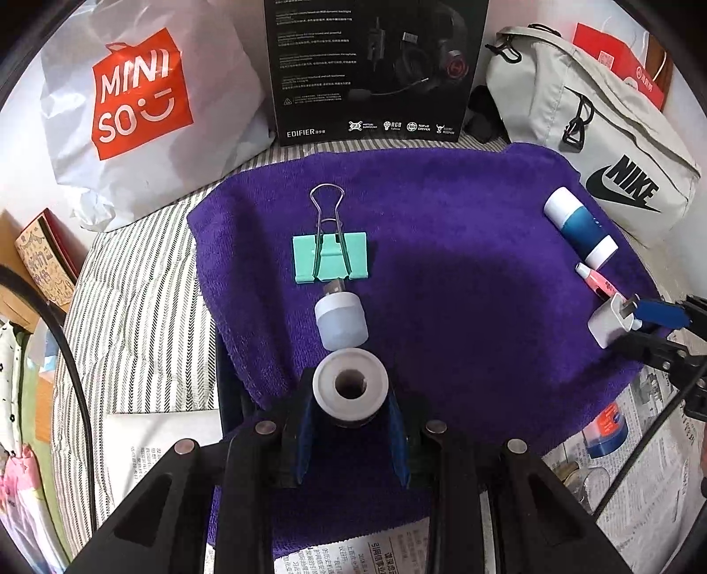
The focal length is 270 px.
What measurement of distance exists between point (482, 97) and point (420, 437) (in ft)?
1.371

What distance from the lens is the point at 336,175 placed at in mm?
172

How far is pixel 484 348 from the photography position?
0.442 feet

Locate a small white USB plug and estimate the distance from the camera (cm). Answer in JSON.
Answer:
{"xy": [341, 320], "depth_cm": 12.1}

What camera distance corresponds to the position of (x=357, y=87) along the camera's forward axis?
197 mm

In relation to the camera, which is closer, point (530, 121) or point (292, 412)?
point (292, 412)

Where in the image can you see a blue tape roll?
(608, 431)

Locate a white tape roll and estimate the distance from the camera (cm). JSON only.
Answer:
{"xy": [350, 389], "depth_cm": 10.7}

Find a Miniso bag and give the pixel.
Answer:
[133, 97]

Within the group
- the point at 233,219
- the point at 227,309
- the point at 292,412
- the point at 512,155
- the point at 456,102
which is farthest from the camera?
the point at 456,102

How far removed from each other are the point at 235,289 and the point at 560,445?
200 mm

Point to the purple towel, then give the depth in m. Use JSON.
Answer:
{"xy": [464, 274], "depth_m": 0.158}

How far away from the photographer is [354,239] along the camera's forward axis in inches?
5.77

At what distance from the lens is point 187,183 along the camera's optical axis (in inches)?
7.52

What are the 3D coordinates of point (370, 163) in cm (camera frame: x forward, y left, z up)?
(17.4, -1.5, 10.2)

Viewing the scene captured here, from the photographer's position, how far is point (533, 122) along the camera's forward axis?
0.643ft

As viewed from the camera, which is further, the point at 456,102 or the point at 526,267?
the point at 456,102

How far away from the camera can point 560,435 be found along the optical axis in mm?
107

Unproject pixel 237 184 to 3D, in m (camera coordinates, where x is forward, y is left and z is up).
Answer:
(0.157, 0.075, 0.082)

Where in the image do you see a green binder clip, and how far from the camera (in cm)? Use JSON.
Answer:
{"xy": [330, 258], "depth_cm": 14.9}

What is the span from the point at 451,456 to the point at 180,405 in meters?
0.137

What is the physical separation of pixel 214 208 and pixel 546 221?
0.877 feet

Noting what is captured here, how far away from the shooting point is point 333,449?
11.0 centimetres
